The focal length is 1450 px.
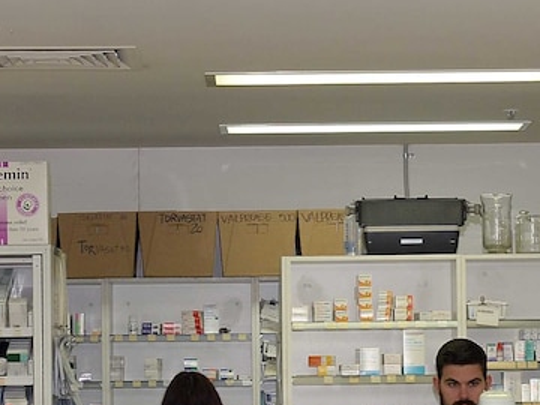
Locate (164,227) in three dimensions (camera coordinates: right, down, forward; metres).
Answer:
(-0.71, 0.17, 9.75)

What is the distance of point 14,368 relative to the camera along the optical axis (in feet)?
24.5

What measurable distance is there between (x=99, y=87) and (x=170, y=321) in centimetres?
275

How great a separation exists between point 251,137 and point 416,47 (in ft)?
10.3

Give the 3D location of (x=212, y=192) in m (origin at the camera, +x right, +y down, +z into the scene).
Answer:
(-0.41, -0.07, 10.23)

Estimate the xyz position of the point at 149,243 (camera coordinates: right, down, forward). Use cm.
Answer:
(-81, 28, 972)

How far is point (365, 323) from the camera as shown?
8.43 meters

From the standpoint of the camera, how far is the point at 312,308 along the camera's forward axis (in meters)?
8.53

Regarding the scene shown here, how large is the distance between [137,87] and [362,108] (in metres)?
1.55

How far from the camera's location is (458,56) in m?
7.03

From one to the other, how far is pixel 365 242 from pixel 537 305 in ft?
4.06

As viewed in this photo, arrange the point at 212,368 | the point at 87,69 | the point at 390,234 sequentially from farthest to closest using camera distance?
the point at 212,368, the point at 390,234, the point at 87,69

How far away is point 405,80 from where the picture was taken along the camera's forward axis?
25.0 feet

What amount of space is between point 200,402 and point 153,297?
3334 millimetres

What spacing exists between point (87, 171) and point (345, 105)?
248 centimetres

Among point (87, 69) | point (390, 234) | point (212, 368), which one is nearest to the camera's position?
point (87, 69)

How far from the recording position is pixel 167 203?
10226mm

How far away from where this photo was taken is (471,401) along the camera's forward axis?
6873 mm

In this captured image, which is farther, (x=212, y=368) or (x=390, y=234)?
(x=212, y=368)

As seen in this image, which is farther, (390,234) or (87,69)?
(390,234)

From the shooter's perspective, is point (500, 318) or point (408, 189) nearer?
point (500, 318)

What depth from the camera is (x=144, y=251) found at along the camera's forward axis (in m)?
9.71

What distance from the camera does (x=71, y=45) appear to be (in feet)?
21.5
